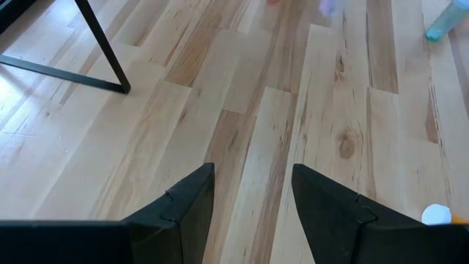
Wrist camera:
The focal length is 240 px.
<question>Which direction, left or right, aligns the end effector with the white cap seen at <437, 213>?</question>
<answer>right</answer>
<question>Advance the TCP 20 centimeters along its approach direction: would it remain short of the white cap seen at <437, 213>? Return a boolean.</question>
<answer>false</answer>
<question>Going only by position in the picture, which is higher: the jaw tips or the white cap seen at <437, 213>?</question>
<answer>the jaw tips</answer>
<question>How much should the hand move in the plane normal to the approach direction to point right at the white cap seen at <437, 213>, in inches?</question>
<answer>7.3 inches to the right, 3.7 inches down</answer>
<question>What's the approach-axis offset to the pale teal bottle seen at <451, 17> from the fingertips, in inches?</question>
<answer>10.8 inches</answer>
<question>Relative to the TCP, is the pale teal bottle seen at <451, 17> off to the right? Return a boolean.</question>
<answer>true</answer>
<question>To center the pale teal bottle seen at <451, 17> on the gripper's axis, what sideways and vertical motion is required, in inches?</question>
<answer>11.6 inches to the right, 3.8 inches up</answer>
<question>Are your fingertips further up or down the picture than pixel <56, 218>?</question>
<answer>up</answer>
